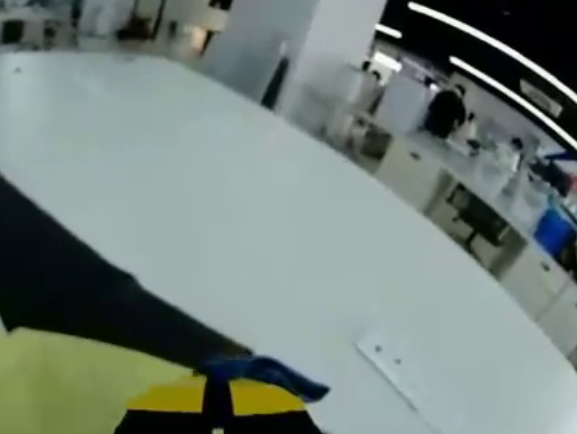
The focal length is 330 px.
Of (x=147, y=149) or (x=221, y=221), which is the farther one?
(x=147, y=149)

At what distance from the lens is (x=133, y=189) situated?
18.20 inches

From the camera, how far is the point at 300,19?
2.381m

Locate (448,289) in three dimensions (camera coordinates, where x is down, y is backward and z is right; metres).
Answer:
(0.140, -0.608, 0.335)

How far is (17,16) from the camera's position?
2935mm

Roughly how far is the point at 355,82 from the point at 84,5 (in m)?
4.634

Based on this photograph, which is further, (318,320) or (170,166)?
(170,166)

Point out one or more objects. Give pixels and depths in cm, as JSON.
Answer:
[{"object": "blue cloth", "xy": [264, 371], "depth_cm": 12.3}, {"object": "dark sleeve", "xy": [54, 275], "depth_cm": 27.6}, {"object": "thin strip", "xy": [425, 396], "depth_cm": 35.3}]

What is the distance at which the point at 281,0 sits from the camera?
243.5 cm

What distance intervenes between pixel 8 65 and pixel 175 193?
1.040 metres

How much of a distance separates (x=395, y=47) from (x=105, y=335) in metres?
6.564

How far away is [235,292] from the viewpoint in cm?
37.5

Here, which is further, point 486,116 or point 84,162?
point 486,116

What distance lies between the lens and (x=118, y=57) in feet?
4.196

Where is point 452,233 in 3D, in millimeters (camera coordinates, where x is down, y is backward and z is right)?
(138, -2910, 1615)

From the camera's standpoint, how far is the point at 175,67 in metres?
1.406

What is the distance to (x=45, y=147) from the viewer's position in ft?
1.509

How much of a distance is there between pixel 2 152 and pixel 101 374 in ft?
1.486
